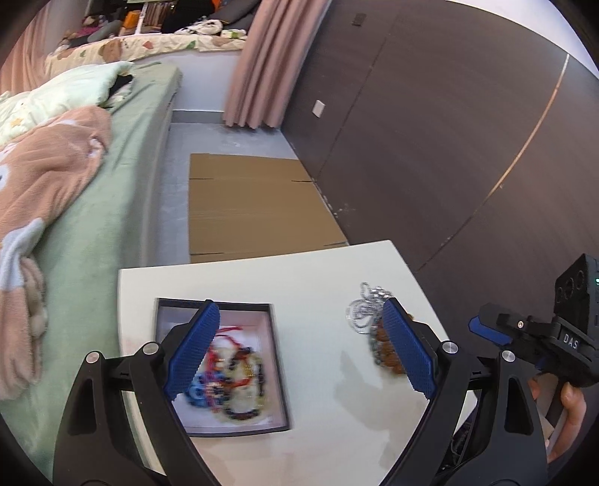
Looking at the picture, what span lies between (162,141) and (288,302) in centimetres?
89.7

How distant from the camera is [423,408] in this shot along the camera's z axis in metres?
0.22

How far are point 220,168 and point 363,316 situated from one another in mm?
1099

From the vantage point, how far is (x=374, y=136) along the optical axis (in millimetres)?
870

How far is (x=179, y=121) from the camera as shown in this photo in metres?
1.32

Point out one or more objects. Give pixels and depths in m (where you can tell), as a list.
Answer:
- green sheet (112,209): 0.272 m
- silver chain (365,310)
- pink curtain (273,64): 1.117 m
- brown bead bracelet (380,346)
- pink blanket (49,176)
- black-rimmed box (274,360): 0.175 m

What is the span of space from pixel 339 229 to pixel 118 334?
3.379 ft

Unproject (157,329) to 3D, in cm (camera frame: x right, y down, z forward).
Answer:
(-11.7, 7.4, 15.3)

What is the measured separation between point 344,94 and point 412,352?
1230 millimetres

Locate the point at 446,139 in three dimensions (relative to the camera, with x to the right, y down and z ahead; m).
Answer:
(0.482, -0.330, 0.591)

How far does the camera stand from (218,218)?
91.8 cm

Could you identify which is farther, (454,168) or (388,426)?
(454,168)

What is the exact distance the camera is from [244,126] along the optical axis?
1.55 metres

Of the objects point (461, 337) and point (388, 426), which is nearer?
point (388, 426)

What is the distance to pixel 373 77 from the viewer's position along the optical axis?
81.3cm

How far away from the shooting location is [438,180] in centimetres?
64.2

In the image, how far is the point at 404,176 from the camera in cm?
76.9

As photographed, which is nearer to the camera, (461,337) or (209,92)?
(461,337)
